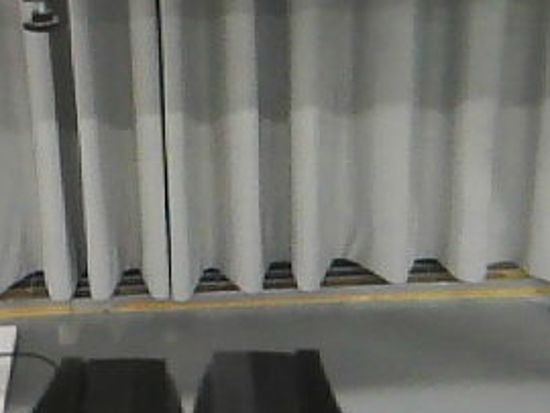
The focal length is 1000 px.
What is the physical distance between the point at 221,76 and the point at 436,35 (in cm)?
38.7

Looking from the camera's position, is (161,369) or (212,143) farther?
(212,143)

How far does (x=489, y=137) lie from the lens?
6.047ft

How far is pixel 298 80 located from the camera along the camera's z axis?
1.733 m

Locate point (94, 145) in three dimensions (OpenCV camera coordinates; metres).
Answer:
(-0.315, -0.107, 1.732)

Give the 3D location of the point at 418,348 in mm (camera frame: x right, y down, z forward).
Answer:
(249, 249, 1804)

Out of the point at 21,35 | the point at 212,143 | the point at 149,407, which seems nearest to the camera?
the point at 149,407

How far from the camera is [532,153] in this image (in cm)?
190.1

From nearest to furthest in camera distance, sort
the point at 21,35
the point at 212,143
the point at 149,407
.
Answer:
1. the point at 149,407
2. the point at 21,35
3. the point at 212,143

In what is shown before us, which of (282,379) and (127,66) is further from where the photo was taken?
(127,66)

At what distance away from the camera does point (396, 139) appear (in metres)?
1.818

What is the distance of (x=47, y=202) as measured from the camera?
5.789ft

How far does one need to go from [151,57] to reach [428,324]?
0.700 meters

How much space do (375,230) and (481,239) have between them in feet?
0.657

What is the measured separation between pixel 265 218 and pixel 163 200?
0.206 meters

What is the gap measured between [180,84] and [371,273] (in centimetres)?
55.3

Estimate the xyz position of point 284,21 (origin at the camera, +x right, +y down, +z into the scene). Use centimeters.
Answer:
(1.5, -31.7, 171.1)

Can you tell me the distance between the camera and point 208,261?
1915mm

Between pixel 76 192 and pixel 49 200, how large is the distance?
5.2 cm

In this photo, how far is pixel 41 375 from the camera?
169.8 centimetres

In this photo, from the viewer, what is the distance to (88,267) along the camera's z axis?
183.6cm

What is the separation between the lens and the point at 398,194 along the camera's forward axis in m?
1.865

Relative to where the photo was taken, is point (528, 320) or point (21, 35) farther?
point (528, 320)
